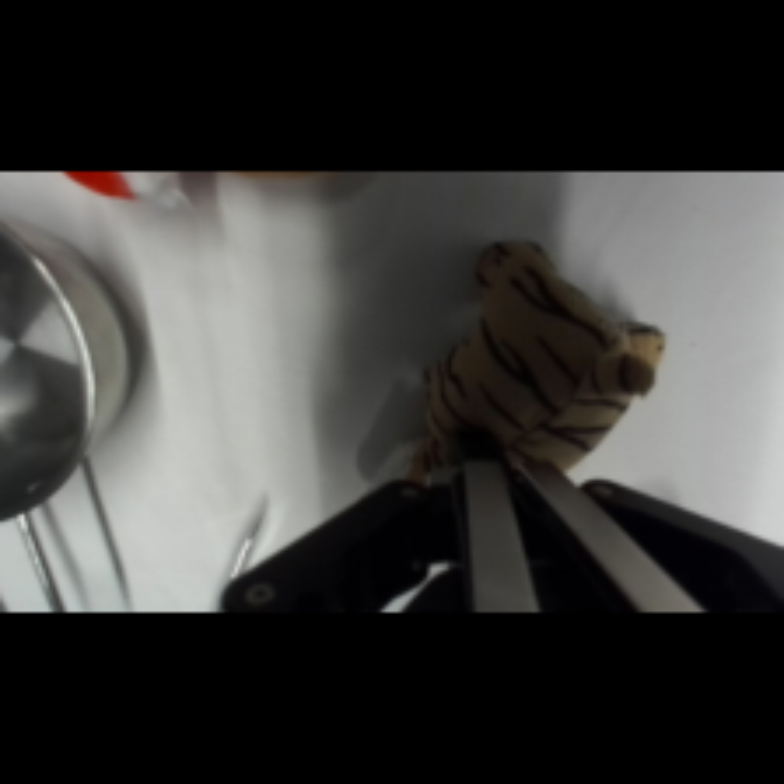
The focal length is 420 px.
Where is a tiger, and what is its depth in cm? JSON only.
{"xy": [544, 372], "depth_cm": 15.1}
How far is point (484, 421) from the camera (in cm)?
15.9
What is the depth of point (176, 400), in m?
0.21
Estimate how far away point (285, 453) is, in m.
0.22
